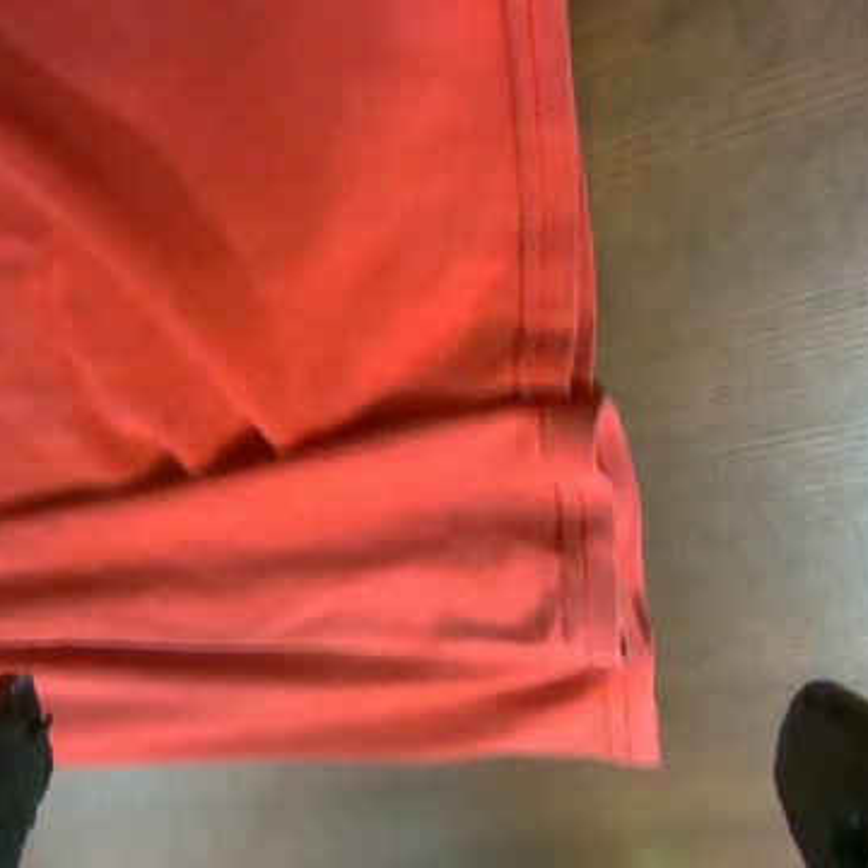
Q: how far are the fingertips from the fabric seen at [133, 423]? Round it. The fingertips are 7 in from the fabric seen at [133, 423].
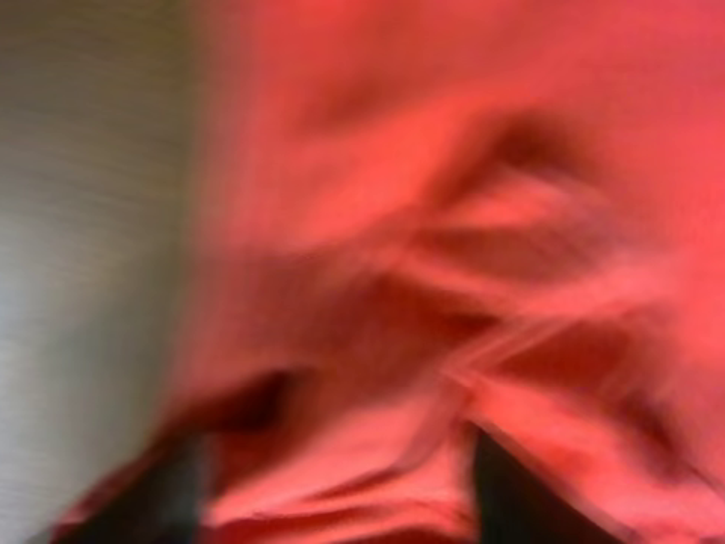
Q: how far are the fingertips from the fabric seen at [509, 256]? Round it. The fingertips are 4 in from the fabric seen at [509, 256].
